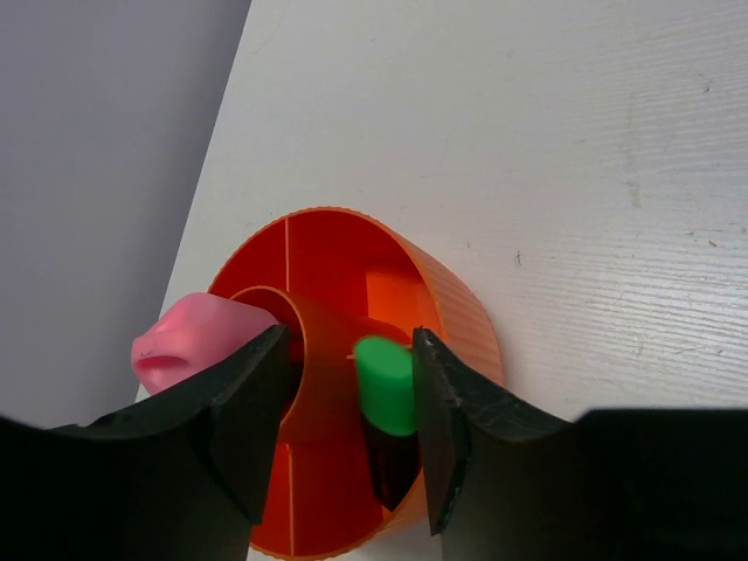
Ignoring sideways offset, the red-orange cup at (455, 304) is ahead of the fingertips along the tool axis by 3 centimeters.
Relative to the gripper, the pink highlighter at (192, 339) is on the left.
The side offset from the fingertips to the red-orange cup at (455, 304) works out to 4 centimeters to the right.
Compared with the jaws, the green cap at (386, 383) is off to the right.
